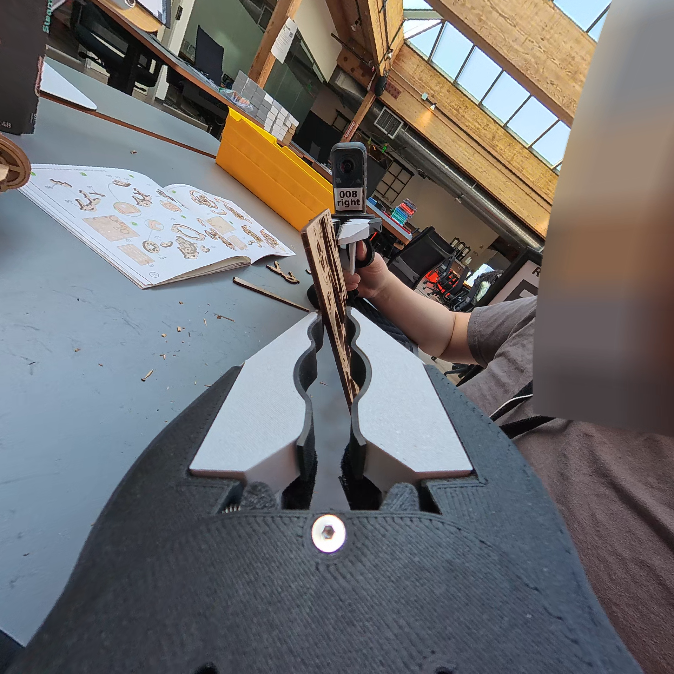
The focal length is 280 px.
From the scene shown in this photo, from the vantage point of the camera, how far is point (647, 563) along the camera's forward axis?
17.0 centimetres

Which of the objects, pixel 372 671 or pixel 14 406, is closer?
pixel 372 671

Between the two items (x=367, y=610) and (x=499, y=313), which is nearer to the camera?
(x=367, y=610)

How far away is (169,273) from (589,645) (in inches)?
10.79

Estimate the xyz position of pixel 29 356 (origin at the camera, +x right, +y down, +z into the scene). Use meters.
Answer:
(-0.145, 0.009, 0.134)

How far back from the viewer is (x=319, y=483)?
180 millimetres

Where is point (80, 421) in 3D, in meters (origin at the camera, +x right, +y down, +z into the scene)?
(-0.115, 0.038, 0.127)

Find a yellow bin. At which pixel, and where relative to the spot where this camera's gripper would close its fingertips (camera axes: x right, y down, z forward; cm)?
(269,174), offset (-13.5, -31.4, 42.0)

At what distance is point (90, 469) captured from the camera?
0.385 ft

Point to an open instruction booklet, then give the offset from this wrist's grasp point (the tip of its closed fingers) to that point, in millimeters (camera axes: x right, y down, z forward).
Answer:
(146,226), offset (-170, -85, 100)

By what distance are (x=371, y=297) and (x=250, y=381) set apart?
14.43 inches

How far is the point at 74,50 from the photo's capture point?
2.857m

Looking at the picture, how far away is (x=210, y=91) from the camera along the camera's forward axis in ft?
6.550

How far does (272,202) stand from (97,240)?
1.438ft

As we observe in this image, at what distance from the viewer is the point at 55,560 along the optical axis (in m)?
0.095

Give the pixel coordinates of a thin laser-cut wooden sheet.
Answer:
[328, 277]

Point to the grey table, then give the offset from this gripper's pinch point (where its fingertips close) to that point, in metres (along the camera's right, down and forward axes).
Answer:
(91, 364), offset (-0.128, 0.029, -0.005)

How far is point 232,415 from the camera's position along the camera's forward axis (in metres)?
0.078

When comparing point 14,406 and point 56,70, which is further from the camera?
point 56,70

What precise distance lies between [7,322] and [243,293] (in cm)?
16.9

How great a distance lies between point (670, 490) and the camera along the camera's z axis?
0.592 feet
